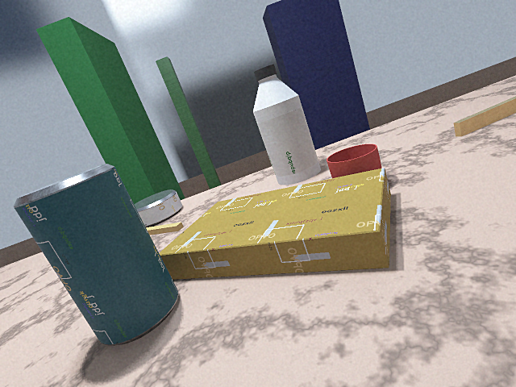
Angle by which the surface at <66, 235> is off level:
90°
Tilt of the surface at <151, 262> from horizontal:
90°
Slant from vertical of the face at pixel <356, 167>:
1°
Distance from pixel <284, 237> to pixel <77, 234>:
13.7 cm
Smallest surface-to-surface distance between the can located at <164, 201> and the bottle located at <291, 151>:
17.4 cm
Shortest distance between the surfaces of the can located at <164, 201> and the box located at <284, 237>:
14.5 cm
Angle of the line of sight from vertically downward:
74°
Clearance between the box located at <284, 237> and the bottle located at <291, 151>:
9.4 cm
